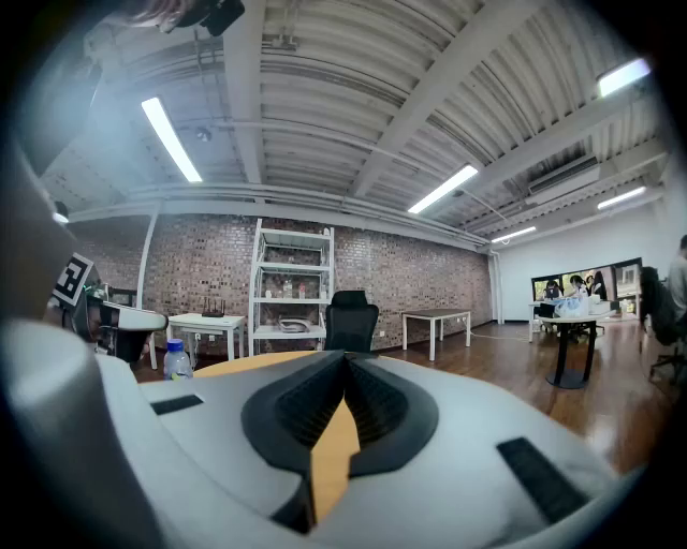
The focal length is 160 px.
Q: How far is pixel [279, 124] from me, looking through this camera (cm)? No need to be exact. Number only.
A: 109
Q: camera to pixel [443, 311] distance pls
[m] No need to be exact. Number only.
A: 2.75
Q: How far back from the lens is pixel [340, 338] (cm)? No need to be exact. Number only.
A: 132
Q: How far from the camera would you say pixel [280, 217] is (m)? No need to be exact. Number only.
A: 2.50
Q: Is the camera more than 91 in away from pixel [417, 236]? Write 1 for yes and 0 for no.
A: 1
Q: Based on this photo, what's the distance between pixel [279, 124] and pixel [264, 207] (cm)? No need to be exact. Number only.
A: 155
